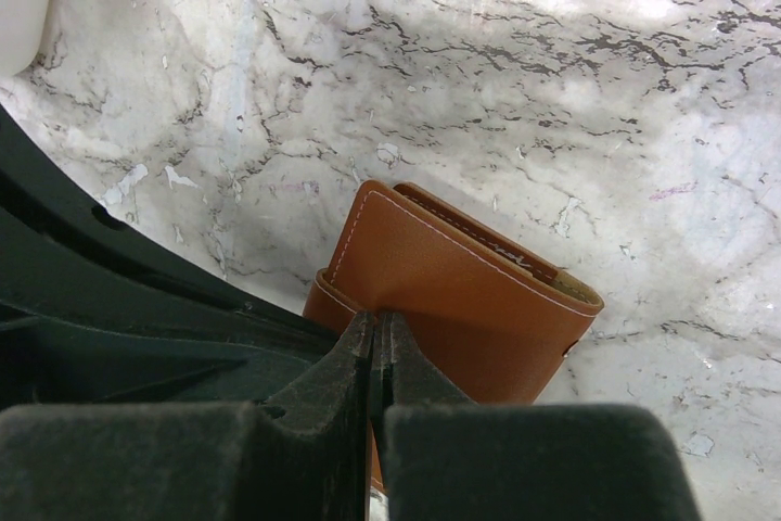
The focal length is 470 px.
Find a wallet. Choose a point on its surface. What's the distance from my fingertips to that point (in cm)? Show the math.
Where the fingertips would meet: at (380, 321), depth ≈ 14.9 cm
Wallet: at (498, 312), depth ≈ 13.6 cm
Ahead = object depth - fingertip depth = 13.6 - 14.9 = -1.3 cm
Right of the fingertips ≈ 3.5 cm
Down from the fingertips ≈ -0.4 cm
Total distance = √(ahead² + right² + down²) = √((-1.3)² + 3.5² + (-0.4)²) = 3.8 cm
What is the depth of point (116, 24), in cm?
18.3
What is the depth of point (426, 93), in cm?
14.1
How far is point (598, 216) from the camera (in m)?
0.132
